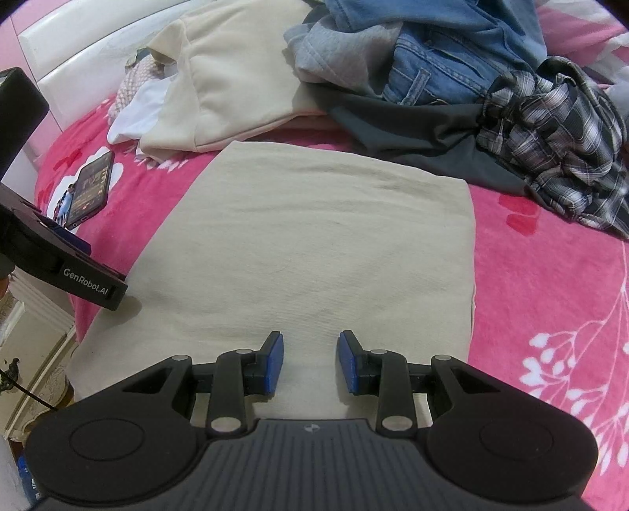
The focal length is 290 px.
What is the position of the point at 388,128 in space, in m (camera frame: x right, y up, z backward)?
(0.077, 0.141, -0.260)

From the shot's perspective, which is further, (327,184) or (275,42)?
(275,42)

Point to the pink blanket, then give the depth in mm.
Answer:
(550,283), 182 mm

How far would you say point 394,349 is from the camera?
138 mm

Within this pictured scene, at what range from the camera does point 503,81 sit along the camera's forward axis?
21.0 centimetres

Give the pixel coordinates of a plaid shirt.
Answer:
[550, 130]

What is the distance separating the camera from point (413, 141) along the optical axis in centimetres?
26.2

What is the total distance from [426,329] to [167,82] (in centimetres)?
58.1

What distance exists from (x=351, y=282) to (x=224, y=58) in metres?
0.345

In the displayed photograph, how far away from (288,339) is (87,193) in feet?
1.288

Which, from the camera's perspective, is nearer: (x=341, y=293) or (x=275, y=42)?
(x=341, y=293)

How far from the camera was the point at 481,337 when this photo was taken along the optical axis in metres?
0.168

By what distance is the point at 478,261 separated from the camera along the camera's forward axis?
0.202 meters

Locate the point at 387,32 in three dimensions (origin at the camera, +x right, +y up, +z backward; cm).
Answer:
(7.1, 22.2, -20.0)

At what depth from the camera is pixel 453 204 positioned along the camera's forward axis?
0.635 feet

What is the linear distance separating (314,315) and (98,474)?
4.92 inches

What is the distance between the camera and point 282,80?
28.3 cm

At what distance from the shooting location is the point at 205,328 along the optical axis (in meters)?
0.148

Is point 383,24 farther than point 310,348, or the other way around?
point 383,24
